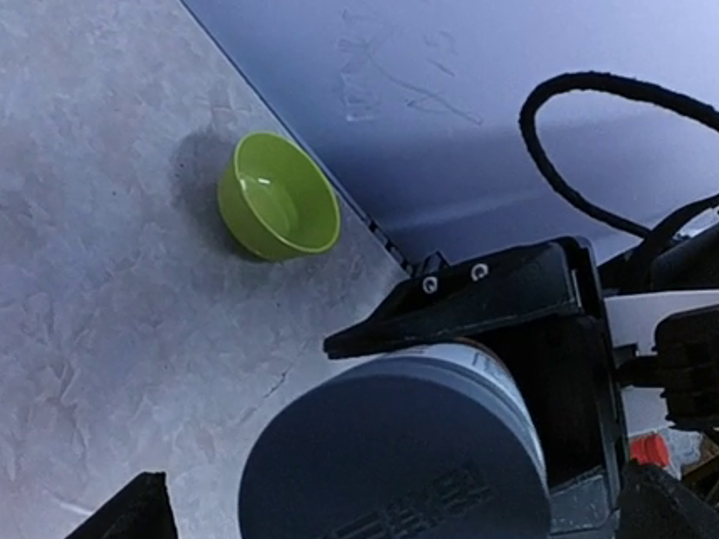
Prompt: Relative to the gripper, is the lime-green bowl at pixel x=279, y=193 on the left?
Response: Yes.

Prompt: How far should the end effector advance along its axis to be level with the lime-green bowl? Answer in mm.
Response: 406

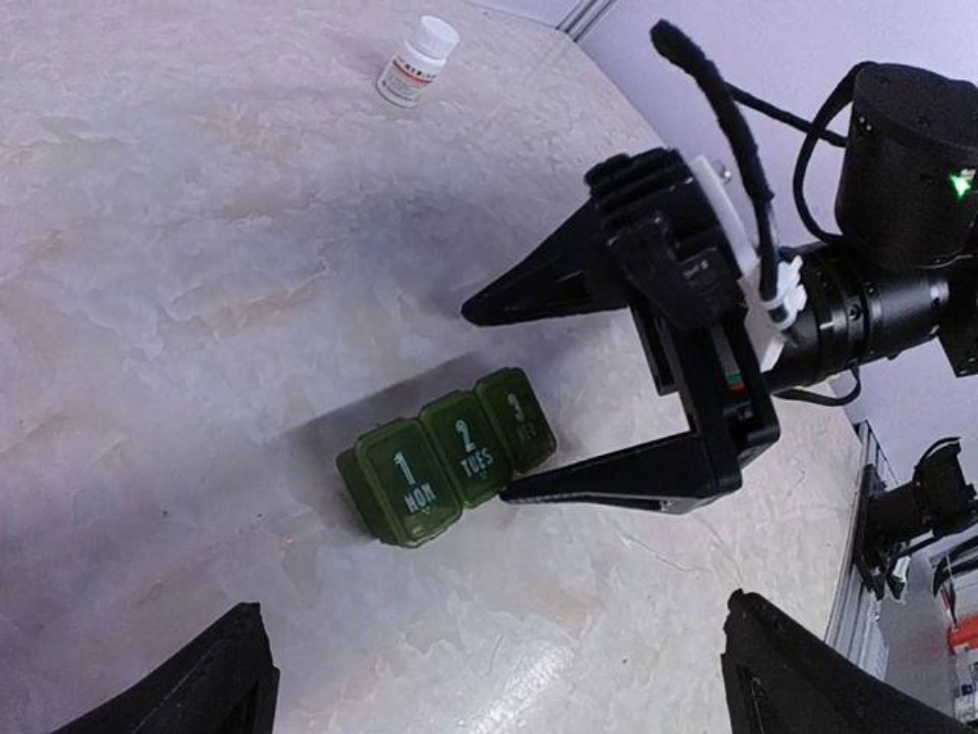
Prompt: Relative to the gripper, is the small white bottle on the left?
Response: Yes.

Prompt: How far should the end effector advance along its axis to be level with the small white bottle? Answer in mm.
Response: 292

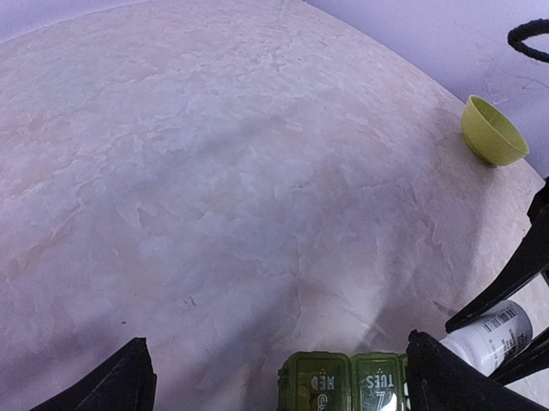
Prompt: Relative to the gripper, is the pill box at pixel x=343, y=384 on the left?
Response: No.

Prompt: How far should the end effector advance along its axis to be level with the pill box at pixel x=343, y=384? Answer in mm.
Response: 6

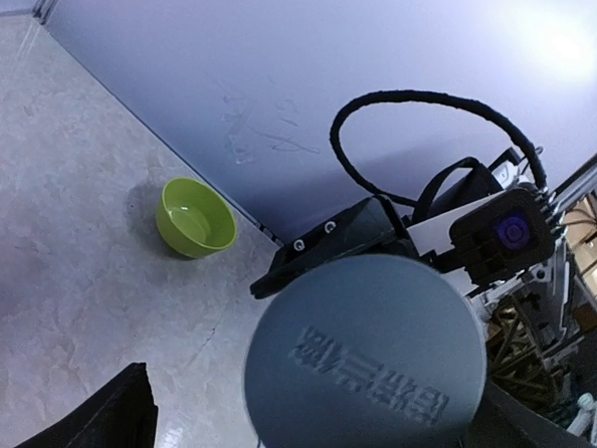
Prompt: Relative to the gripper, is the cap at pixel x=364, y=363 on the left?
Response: No.

